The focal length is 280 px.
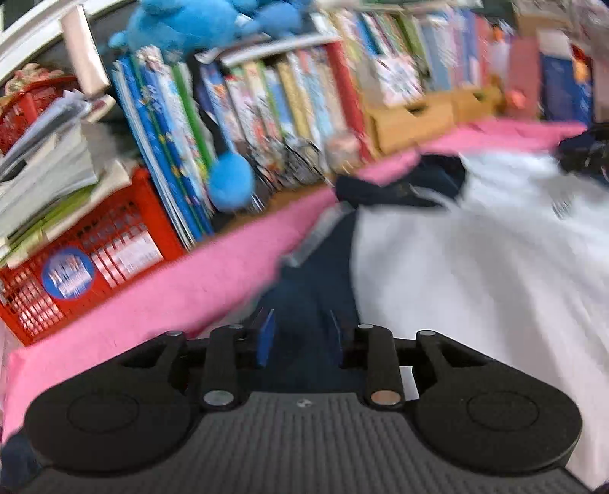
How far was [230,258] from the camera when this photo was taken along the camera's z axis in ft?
1.066

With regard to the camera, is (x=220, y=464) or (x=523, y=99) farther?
(x=523, y=99)

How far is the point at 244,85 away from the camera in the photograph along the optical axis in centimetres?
36.1

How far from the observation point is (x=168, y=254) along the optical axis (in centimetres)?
35.8

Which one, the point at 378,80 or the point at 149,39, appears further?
the point at 378,80

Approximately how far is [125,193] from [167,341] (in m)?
0.298

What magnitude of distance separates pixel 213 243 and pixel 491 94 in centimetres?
68.4

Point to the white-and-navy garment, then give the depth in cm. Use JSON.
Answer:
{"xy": [475, 266], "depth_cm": 19.0}

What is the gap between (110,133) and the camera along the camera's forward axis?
28.3 cm

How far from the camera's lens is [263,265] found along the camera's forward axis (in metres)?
0.298

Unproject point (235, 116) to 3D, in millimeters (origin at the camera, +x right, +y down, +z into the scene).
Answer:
(-98, -188, 372)

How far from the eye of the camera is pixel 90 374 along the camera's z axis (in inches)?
2.14

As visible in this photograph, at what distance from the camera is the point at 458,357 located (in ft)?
0.248

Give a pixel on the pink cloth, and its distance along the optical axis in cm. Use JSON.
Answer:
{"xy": [171, 292], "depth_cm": 29.6}

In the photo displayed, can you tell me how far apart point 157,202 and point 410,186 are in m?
0.313

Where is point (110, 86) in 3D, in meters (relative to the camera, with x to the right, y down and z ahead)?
(-0.244, -0.203, 0.255)

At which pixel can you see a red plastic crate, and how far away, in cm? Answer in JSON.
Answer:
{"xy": [76, 274], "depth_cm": 30.7}

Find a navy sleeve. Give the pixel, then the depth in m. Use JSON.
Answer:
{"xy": [315, 281], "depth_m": 0.212}

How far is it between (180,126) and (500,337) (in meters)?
0.398

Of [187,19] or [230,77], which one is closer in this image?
[187,19]

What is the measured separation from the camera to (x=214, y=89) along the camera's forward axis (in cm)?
34.0
